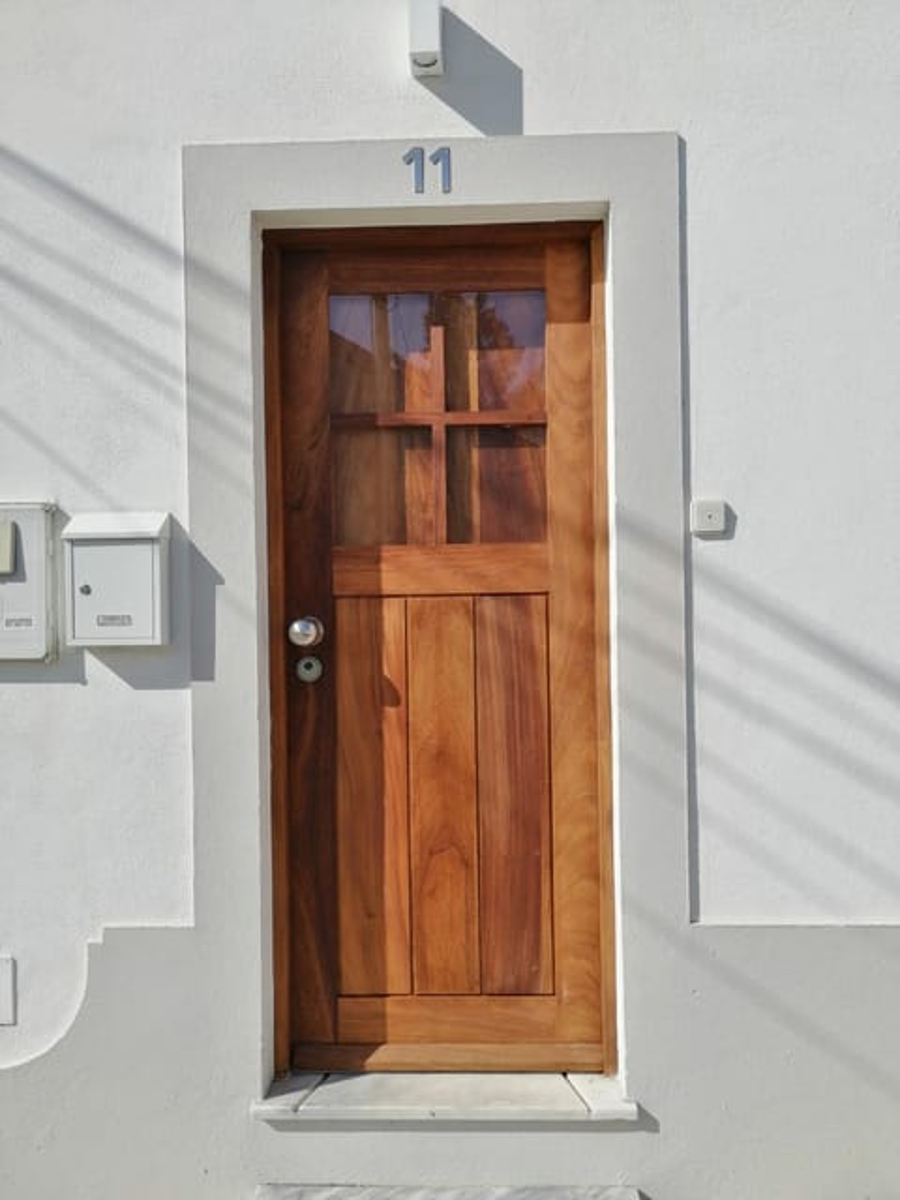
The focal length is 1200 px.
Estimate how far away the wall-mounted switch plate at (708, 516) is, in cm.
296.1
